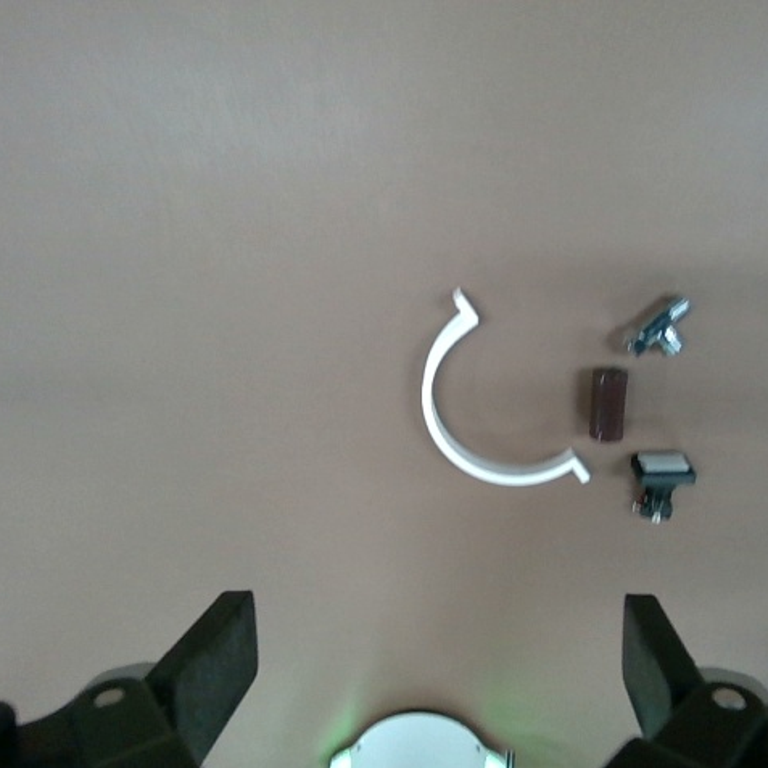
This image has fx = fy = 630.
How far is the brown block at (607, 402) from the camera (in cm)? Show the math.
Actual size ≈ 6.4 cm
Endpoints: (604, 442), (610, 368)
Size in the image = √((610 - 604)² + (442 - 368)²) = 74 px
Depth = focal length × actual size / size in the image = 630 × 6.4 / 74 = 54.5 cm
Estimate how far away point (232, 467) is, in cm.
56.0
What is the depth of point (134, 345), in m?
0.522
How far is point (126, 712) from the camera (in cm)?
10.6
